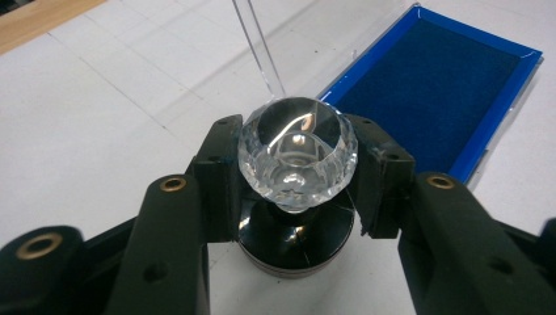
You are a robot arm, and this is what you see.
Of pixel (152, 40) and pixel (416, 259), the one with the larger depth is pixel (152, 40).
The distance from pixel (395, 72) to pixel (152, 40) is 0.18 m.
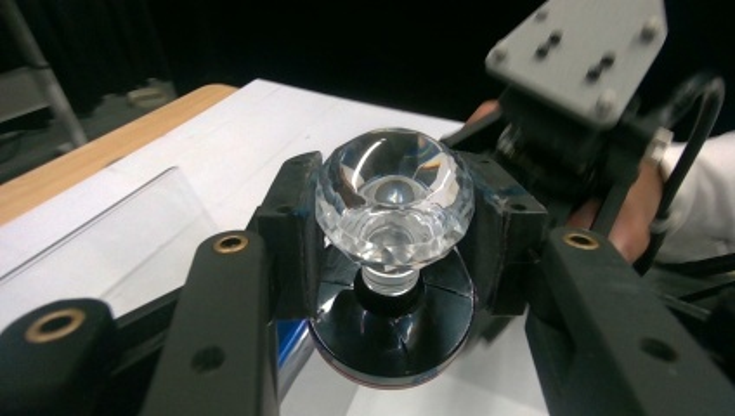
Of pixel (11, 203) and pixel (99, 286), the one with the larger depth is pixel (11, 203).
The distance from pixel (182, 58) to pixel (569, 26) is 1.38 m.
